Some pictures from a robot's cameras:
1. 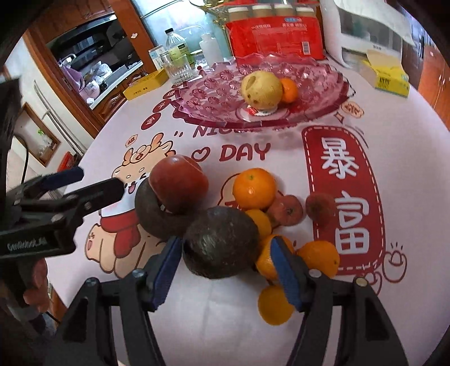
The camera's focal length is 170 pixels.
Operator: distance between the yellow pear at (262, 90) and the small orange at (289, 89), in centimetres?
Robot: 5.4 cm
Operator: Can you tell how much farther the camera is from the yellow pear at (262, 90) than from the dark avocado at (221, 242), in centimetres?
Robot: 10.4 cm
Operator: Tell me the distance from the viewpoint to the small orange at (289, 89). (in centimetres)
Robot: 22.6 cm
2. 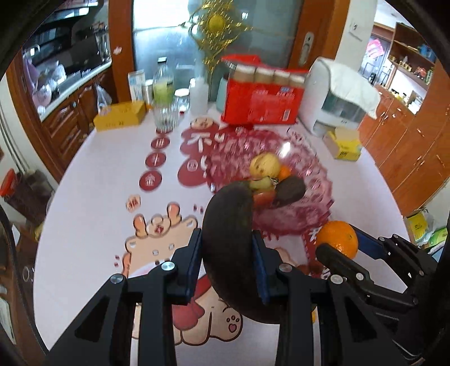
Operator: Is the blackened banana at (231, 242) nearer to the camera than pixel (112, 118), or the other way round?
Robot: The blackened banana at (231, 242)
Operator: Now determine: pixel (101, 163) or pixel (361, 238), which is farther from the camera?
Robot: Pixel (101, 163)
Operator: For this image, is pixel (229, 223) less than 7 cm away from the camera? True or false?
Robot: False
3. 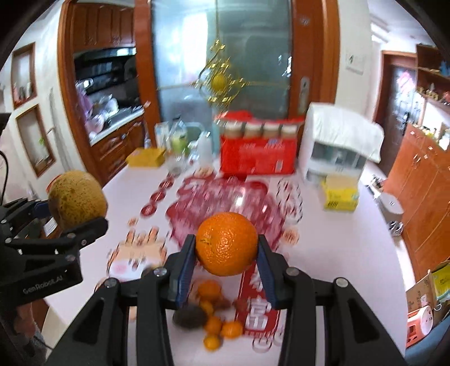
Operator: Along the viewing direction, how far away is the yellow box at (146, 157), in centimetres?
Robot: 69.4 cm
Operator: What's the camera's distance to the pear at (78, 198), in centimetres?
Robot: 10.5 cm
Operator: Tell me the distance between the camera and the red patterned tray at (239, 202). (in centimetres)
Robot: 50.4 cm
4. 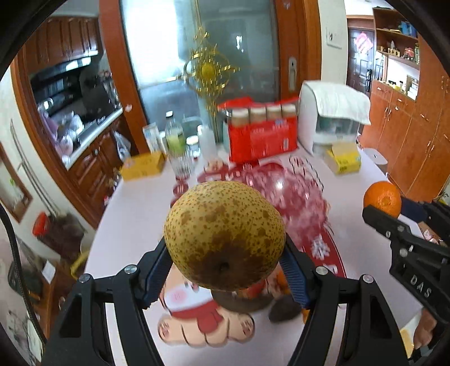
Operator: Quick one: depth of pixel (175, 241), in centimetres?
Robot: 7.6 cm
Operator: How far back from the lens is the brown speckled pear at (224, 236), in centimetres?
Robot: 7.2 cm
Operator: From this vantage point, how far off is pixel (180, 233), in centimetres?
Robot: 7.5 cm
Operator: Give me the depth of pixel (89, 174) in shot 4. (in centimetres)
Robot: 117.5 cm
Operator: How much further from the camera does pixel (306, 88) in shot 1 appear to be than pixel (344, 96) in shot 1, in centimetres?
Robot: 9.6 cm
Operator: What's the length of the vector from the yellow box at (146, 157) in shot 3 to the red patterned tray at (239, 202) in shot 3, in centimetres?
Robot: 47.3 cm
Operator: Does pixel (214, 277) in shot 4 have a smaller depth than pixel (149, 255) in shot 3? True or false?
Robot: True
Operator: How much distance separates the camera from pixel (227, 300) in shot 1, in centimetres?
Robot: 14.5 cm
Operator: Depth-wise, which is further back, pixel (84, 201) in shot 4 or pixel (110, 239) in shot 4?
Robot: Pixel (84, 201) in shot 4
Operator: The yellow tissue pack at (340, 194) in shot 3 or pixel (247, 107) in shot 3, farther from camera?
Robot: Pixel (247, 107) in shot 3
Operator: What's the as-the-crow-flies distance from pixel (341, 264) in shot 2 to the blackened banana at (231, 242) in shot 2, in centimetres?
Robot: 9.0 cm
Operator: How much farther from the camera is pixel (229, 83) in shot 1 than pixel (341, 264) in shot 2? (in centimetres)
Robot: 19.7 cm
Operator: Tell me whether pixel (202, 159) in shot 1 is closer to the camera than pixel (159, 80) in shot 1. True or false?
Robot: True
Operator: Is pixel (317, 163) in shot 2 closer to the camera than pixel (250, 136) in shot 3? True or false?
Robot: True
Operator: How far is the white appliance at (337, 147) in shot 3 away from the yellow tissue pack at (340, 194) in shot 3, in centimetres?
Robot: 16.2 cm
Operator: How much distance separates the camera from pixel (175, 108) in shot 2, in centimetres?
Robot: 47.9 cm
